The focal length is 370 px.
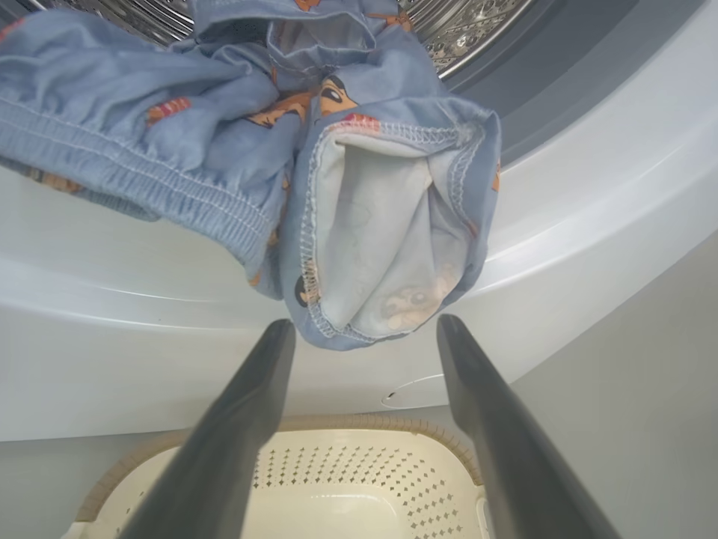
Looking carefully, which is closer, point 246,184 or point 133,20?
point 246,184

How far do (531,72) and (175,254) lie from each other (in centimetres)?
20.2

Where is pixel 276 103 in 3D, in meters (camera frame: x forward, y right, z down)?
(0.170, -0.037, -0.075)

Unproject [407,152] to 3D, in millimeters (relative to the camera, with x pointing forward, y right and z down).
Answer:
(142, 19, -44)

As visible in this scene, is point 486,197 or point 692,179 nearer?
point 486,197

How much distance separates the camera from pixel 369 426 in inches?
11.81

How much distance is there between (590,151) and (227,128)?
182mm

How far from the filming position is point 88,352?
22.5 cm

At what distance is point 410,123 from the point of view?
140 mm

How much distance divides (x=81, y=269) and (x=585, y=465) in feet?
1.73

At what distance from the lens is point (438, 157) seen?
0.15 m

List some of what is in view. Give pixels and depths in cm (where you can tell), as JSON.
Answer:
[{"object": "washer", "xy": [85, 299], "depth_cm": 20.0}, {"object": "basket", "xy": [361, 424]}]

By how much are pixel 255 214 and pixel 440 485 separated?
30.1 cm

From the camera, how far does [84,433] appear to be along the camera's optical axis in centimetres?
32.6

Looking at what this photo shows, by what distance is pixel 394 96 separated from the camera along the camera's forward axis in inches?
5.80

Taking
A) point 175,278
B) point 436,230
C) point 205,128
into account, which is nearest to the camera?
point 205,128

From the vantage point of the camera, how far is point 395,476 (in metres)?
0.35

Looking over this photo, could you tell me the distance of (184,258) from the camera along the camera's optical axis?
205 millimetres
